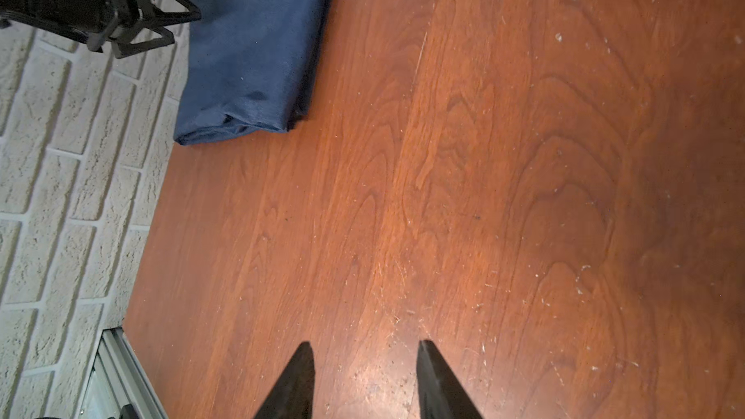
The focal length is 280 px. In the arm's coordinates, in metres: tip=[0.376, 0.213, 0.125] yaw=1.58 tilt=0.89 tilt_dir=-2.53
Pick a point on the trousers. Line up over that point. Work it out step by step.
Trousers: at (251, 57)
Where the gripper would land: (463, 311)
Gap right in the image ≈ -0.253 m
Gap up in the image ≈ 0.291 m
Image right, in the arm's axes = (cos(yaw), sin(yaw)) = (cos(1.58), sin(1.58)) = (-0.009, 1.000)
Image up, in the arm's axes = (-sin(yaw), cos(yaw)) = (-1.000, -0.009)
Move = gap right · image right + gap up · image up = -0.253 · (-0.009, 1.000) + 0.291 · (-1.000, -0.009) = (-0.289, -0.256) m
Target = tip + move = (0.376, 0.213) + (-0.289, -0.256) = (0.087, -0.043) m
Length of the move = √((-0.289)² + (-0.256)²) = 0.386 m
Lined up before moving (within 0.02 m)? 0.386 ≥ 0.02, so no
